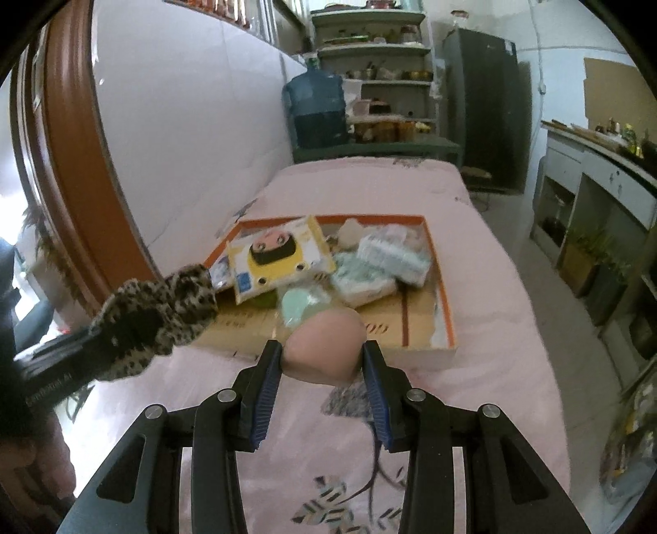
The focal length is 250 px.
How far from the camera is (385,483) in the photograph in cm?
13.3

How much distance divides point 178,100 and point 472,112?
6.915ft

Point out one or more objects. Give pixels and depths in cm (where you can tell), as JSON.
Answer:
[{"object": "pink floral sheet", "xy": [493, 288], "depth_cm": 26.2}, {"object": "dark fridge", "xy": [485, 107], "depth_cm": 138.9}, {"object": "orange-rimmed cardboard box", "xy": [448, 325], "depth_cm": 20.3}, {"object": "yellow pack", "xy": [279, 255], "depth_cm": 27.6}, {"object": "pink makeup sponge", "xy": [325, 345], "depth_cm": 11.1}, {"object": "blue water jug", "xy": [316, 107]}]

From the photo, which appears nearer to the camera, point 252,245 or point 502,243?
point 252,245

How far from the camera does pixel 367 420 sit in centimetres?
17.6

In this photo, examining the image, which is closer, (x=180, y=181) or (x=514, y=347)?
(x=514, y=347)

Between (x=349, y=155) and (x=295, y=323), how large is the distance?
1.097m

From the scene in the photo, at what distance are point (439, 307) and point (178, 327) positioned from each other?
0.231 meters

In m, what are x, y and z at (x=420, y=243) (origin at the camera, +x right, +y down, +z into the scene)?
(0.134, -0.053, 0.333)

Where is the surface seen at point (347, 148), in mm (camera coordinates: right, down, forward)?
(106, -611, 1058)

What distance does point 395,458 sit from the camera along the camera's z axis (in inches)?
5.80

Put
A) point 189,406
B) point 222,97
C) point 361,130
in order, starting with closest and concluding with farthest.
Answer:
point 189,406 < point 222,97 < point 361,130

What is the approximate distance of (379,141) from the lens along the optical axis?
104.6cm

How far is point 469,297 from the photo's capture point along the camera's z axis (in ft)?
0.841

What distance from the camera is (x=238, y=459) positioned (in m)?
0.156

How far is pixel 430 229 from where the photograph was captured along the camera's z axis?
1.246ft

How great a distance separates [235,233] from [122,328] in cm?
29.1

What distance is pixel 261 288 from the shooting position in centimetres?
26.2
